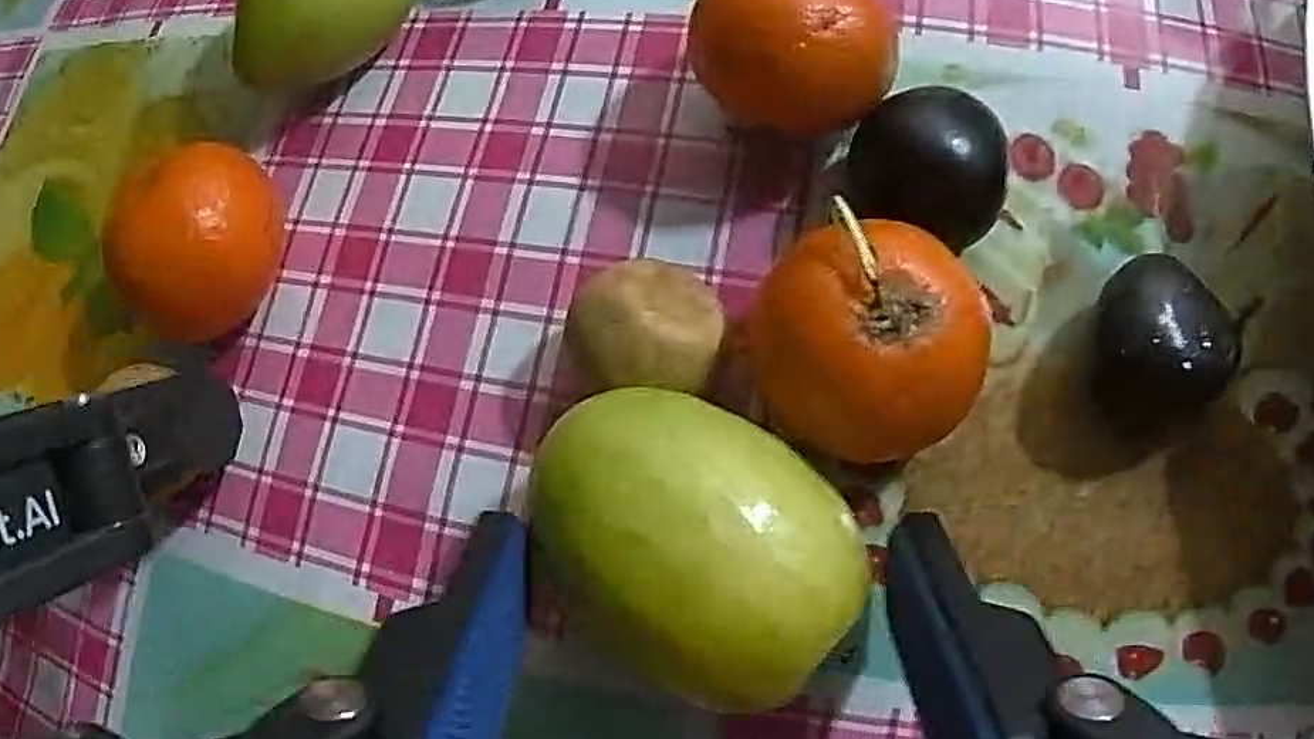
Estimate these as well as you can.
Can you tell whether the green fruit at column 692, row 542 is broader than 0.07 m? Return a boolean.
False
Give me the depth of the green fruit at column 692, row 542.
10.6 cm.
